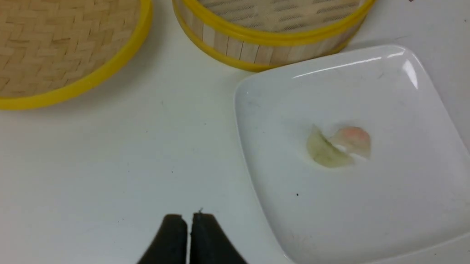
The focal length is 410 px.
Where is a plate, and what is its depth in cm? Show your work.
Pixel: (365, 228)
Edges: (332, 55), (382, 259)
Span in the image = √((382 − 332)² + (259 − 55)²) = 210 px
Physical span ≈ 23.6 cm
Distance = focal length × physical span / span in the image = 410 × 23.6 / 210 = 46.1 cm
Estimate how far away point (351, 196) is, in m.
0.446
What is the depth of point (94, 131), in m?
0.486
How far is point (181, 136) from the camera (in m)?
0.482
